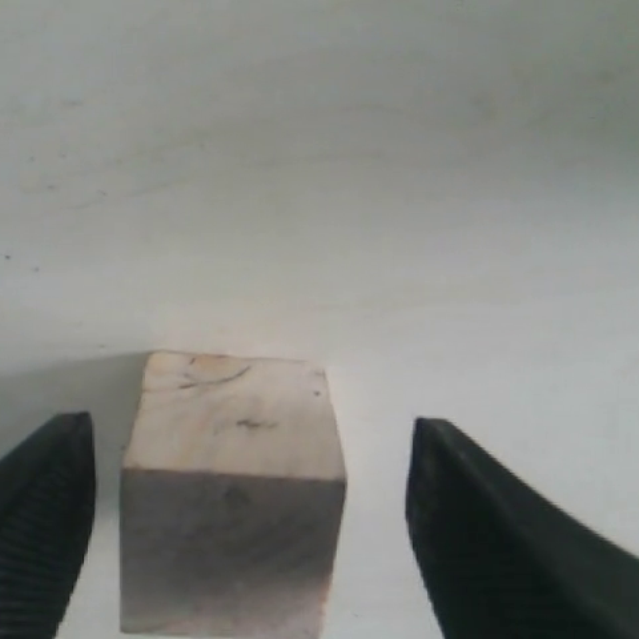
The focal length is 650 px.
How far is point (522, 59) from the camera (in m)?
0.12
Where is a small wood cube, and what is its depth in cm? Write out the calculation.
Pixel: (234, 471)
Opposite edges: (122, 490), (342, 506)
Size in the image = sqrt((342 - 122)^2 + (506 - 490)^2) = 221 px
Actual size: about 3.7 cm
Distance from the camera = focal length * actual size / size in the image = 650 * 3.7 / 221 = 10.9 cm
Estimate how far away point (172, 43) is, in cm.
12.1
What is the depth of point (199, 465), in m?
0.11
